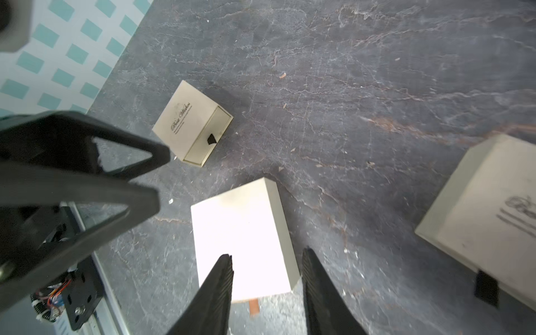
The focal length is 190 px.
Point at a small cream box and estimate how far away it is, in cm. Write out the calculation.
Position in the image: (192, 123)
Edge pixels: (173, 152), (208, 98)
Apparent span = sqrt((208 - 173)^2 + (152 - 98)^2) = 64 px
Physical span ≈ 7.7 cm
Depth = focal length * physical span / apparent span = 190 * 7.7 / 64 = 22.9 cm
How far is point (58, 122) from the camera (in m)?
0.141
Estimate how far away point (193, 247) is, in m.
0.237
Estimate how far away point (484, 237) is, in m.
0.116
